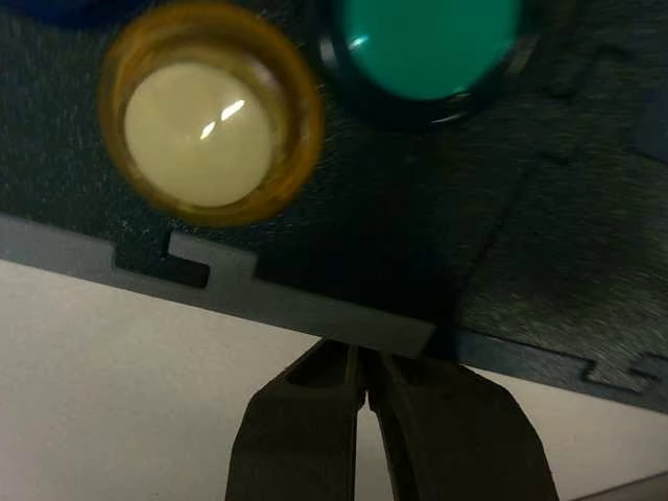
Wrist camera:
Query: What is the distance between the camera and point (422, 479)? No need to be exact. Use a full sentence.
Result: The estimated depth of point (422, 479) from the camera is 7cm.
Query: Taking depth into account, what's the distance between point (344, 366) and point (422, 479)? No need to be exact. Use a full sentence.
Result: Measured in 3D, the distance from point (344, 366) to point (422, 479) is 3cm.
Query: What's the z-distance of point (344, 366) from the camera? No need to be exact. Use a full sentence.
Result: From where the picture was taken, point (344, 366) is about 10cm away.
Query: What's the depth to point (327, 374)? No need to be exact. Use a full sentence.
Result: The picture puts point (327, 374) at a depth of 9cm.
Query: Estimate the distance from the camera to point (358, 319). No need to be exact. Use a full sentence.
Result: In this image, the depth of point (358, 319) is roughly 10cm.
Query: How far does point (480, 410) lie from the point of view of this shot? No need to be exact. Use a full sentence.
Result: The estimated depth of point (480, 410) from the camera is 8cm.
